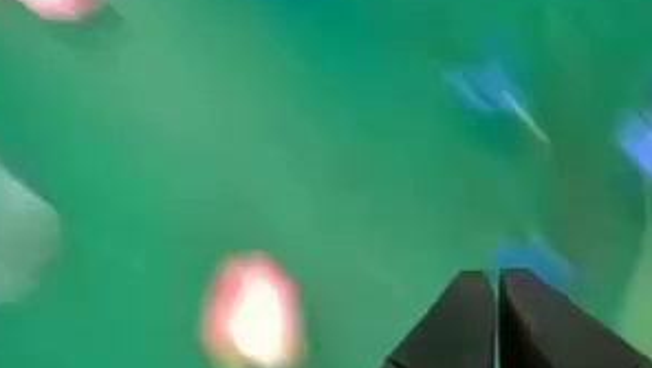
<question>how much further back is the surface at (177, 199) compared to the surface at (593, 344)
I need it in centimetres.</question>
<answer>29.0</answer>
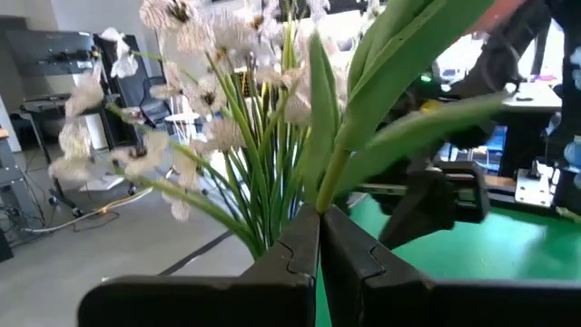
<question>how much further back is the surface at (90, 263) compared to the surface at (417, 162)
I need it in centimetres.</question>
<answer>166.8</answer>
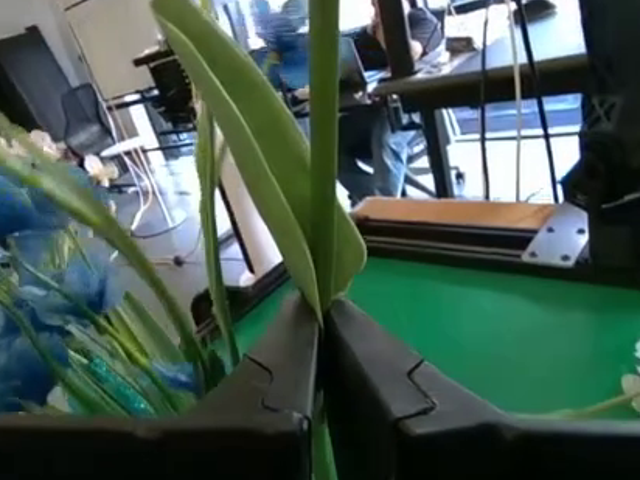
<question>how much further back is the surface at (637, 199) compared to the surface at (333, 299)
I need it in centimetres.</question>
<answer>34.9</answer>
